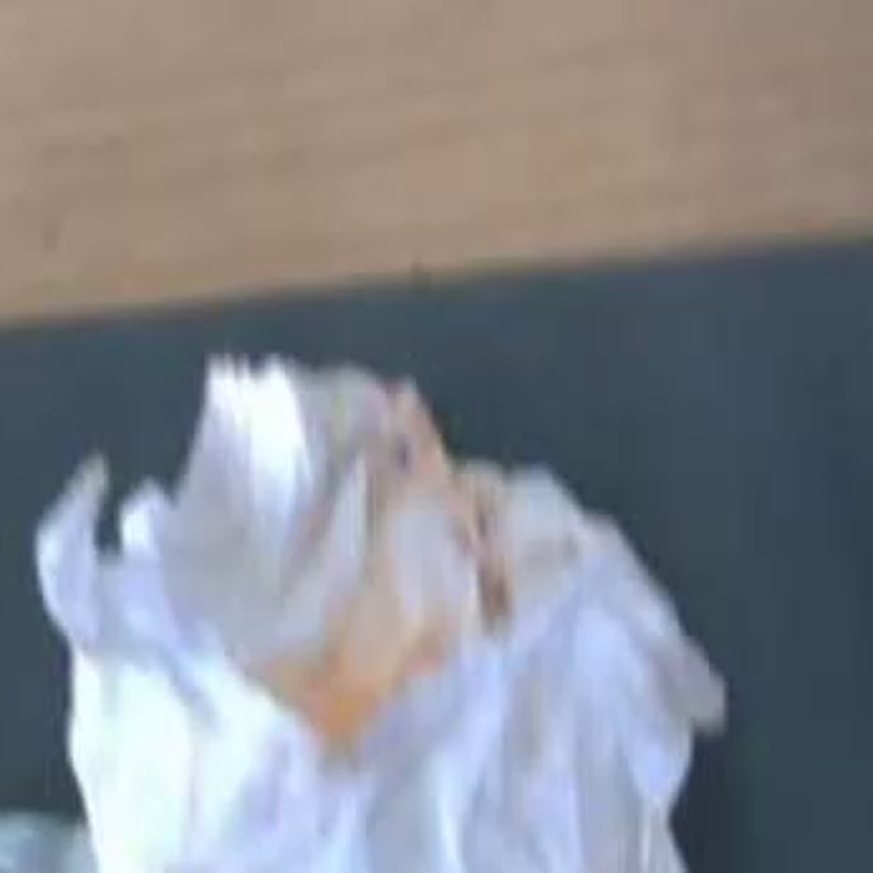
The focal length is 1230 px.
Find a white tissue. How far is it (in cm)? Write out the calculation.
Position in the image: (389, 692)
Edge pixels: (77, 771), (703, 659)
Span in pixels = √((703 − 77)² + (771 − 659)²) = 636 px
True span ≈ 8.3 cm
Depth = focal length × true span ÷ span in pixels = 1230 × 8.3 ÷ 636 = 16.1 cm
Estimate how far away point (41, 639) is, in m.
0.20
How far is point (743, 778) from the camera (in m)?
0.18
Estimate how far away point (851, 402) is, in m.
0.21
